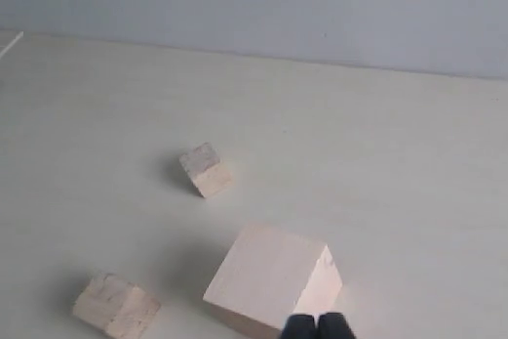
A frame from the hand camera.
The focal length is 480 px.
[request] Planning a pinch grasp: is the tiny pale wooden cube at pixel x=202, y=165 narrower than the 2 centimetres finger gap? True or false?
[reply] False.
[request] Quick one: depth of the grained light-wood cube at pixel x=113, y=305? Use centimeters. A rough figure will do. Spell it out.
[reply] Forty-five centimetres.
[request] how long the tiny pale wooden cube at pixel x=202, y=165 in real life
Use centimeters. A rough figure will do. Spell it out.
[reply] Five centimetres.
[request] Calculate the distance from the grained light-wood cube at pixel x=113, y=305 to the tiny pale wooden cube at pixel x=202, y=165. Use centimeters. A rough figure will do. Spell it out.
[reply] Eighteen centimetres.
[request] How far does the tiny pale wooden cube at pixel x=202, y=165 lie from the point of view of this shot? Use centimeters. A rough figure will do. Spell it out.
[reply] Fifty-four centimetres.
